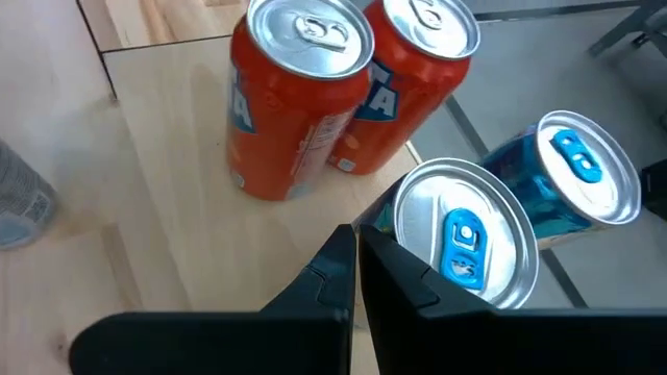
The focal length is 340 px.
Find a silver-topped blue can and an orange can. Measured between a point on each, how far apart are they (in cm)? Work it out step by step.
Silver-topped blue can: pixel (564, 167), depth: about 13.2 cm
Orange can: pixel (302, 41), depth: about 13.7 cm
Difference in the image plane: about 11.5 cm
Depth difference = 13.7 - 13.2 = 0.5 cm
Total distance = sqrt(difference in the image plane^2 + depth difference^2) = sqrt(11.5^2 + 0.5^2) = 11.5 cm
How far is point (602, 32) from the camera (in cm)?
238.9
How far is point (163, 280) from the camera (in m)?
0.234
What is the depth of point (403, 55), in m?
0.159
